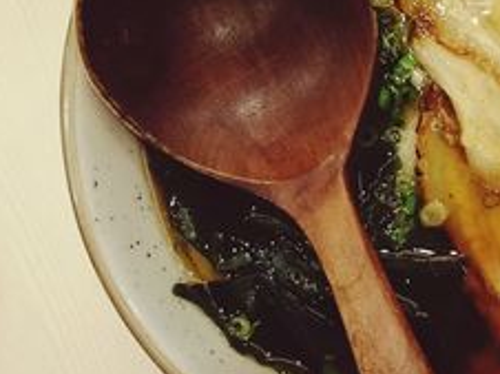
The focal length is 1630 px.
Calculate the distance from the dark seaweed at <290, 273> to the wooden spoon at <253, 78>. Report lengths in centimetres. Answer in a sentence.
Between the dark seaweed at <290, 273> and the wooden spoon at <253, 78>, the distance is 5.1 cm.
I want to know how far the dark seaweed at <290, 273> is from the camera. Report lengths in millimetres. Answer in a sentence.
The estimated depth of the dark seaweed at <290, 273> from the camera is 406 mm.
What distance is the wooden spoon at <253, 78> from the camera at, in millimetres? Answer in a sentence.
Looking through the camera, the wooden spoon at <253, 78> is about 393 mm away.
